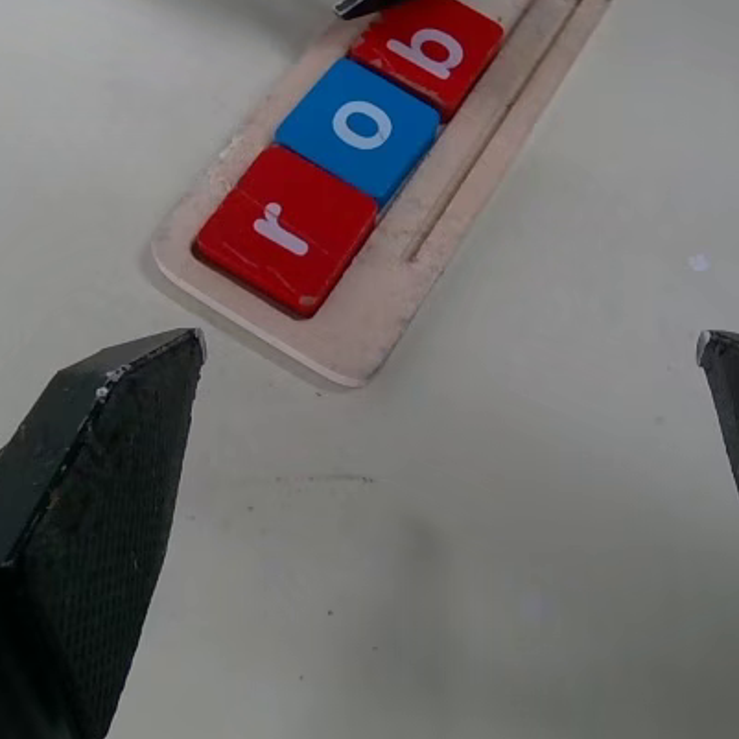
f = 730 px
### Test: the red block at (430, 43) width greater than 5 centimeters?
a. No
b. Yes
a

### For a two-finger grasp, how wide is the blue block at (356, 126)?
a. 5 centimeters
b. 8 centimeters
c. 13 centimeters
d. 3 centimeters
d

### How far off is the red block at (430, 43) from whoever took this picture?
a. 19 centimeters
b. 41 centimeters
a

